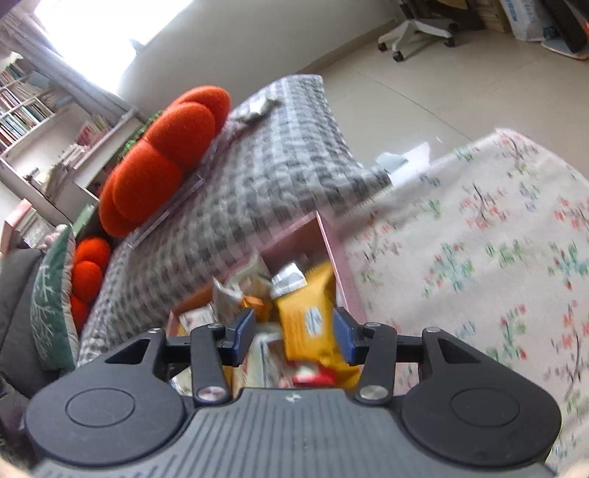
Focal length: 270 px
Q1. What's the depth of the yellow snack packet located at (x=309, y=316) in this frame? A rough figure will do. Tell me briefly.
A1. 8 inches or so.

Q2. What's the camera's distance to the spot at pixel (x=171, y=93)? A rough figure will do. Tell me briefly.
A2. The depth is 66 inches.

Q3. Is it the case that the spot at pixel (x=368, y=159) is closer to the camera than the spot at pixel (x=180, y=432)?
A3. Nope

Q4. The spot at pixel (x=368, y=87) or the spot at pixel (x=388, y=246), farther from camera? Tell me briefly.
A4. The farther one is the spot at pixel (x=368, y=87).

